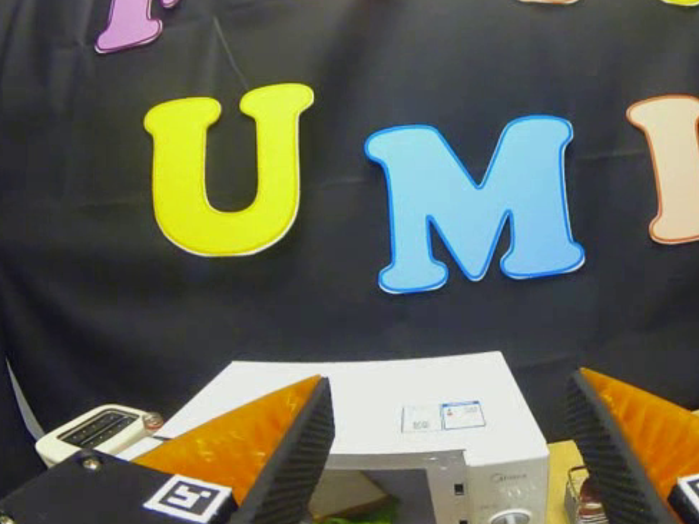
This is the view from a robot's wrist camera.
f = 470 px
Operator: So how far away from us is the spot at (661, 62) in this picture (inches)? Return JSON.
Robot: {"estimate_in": 24.6}
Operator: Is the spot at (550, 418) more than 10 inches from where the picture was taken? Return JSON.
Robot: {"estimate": true}
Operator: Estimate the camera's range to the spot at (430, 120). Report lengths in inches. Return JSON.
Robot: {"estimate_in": 27.8}
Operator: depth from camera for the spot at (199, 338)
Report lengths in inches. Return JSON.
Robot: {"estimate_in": 31.1}
